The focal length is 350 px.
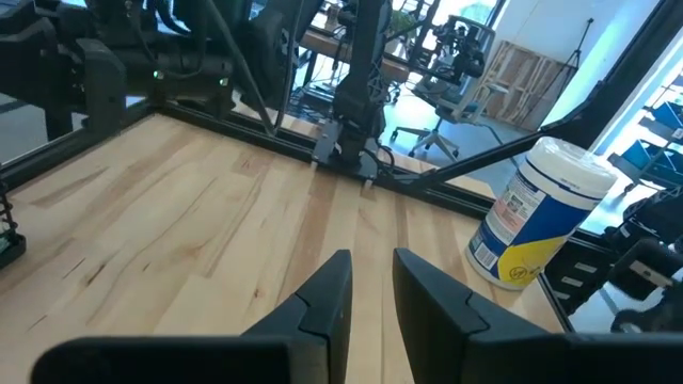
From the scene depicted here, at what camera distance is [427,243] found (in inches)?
21.94

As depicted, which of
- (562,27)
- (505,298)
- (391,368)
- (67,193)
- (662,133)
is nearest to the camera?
(391,368)

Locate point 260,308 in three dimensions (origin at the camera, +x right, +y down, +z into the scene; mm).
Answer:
(-87, 119, 363)

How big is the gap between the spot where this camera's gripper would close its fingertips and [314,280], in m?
0.034

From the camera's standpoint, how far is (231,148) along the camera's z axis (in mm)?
605

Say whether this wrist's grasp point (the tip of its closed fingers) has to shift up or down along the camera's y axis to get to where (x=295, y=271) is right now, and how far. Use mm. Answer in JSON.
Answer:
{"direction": "down", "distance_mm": 73}

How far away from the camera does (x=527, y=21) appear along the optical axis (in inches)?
165.10

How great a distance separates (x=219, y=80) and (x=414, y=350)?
308mm

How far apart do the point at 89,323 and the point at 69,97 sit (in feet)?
0.629

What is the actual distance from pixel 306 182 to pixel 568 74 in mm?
5028

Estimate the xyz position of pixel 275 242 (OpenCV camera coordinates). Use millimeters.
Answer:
(-88, 61, 450)

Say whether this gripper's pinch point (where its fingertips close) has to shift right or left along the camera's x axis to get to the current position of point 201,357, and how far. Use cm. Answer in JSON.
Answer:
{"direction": "left", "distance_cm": 2.4}

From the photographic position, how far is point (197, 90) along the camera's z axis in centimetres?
31.3

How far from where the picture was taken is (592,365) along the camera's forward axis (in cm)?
3.5

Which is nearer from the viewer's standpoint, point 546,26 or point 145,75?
point 145,75

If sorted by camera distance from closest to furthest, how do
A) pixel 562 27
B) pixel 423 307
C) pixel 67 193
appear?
pixel 423 307, pixel 67 193, pixel 562 27

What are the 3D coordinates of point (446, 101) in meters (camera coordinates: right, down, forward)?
(0.832, -0.757, 2.791)

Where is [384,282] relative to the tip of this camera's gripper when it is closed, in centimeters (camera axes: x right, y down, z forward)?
(4.4, 9.5, 34.5)

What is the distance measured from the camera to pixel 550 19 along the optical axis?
13.632 ft

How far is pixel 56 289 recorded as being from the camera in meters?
0.311

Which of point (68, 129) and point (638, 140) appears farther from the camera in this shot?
point (638, 140)

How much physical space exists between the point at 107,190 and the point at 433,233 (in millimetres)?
482

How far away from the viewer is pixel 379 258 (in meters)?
0.490

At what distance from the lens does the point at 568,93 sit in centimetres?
436.4

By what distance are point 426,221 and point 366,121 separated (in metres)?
0.205

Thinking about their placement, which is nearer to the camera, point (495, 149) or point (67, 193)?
point (67, 193)

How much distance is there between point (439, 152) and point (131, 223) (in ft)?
9.997
